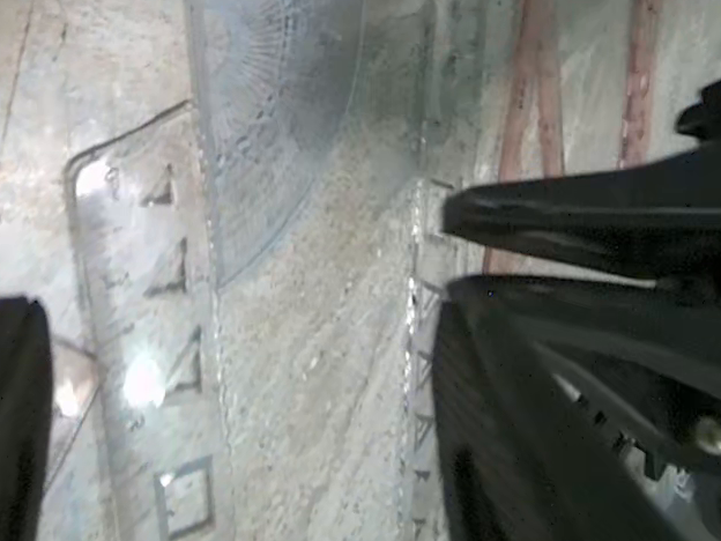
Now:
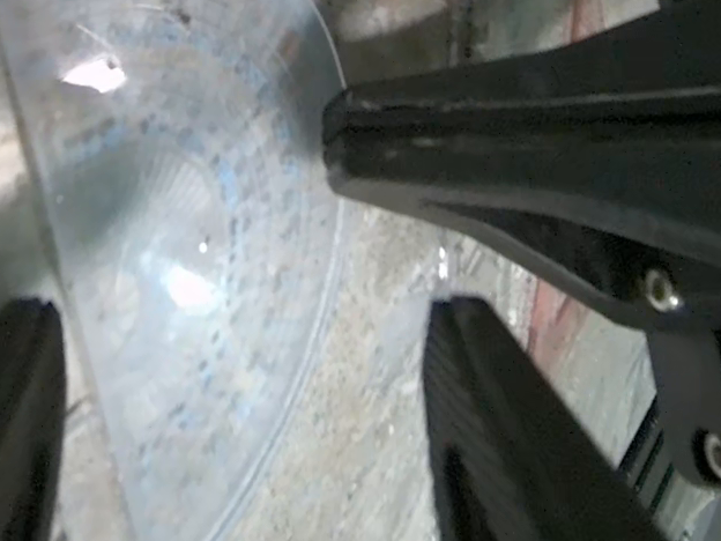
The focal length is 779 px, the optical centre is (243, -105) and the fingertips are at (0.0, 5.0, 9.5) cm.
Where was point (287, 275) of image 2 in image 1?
[317, 75]
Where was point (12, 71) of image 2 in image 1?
out of view
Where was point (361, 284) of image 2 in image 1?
[364, 116]
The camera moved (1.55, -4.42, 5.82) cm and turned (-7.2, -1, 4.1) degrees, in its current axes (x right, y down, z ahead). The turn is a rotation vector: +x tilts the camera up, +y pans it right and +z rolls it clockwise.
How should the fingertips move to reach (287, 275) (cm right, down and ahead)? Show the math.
In image 1: (317, 75)
Lens distortion: small
With the camera's turn undone = (317, 75) rotated by (7.2, 1, -4.1) degrees = (338, -31)
Disparity in y = -31 - 275 = -306 px
Pixels from centre = -31 - (-105) = 74 px
Depth = (focal length * move down - pixels from centre * move ahead) / disparity = (779 * (-4.42) - 74 * 5.82) / (-306) = (-3443.18 - 430.68) / (-306) = -3873.86 / (-306) = 12.7 cm
Right of the camera ≈ 0.7 cm
Down from the camera ≈ 5.7 cm
From the fingertips = (right, down, depth) - fingertips = (0.7, 5.7, 12.7) - (0.0, 5.0, 9.5) = (0.7, 0.7, 3.2) cm
If I closed now, would that point be between the fingertips? no
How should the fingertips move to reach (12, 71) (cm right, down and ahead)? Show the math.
In image 1: out of view, so can't triangulate
Estimated depth ≈ 9.2 cm
Right of the camera ≈ -2.7 cm
Down from the camera ≈ 1.9 cm
From the fingertips = (right, down, depth) - fingertips = (-2.7, 1.9, 9.2) - (0.0, 5.0, 9.5) = (-2.7, -3.1, -0.3) cm
If I closed now, would that point be between the fingertips? no
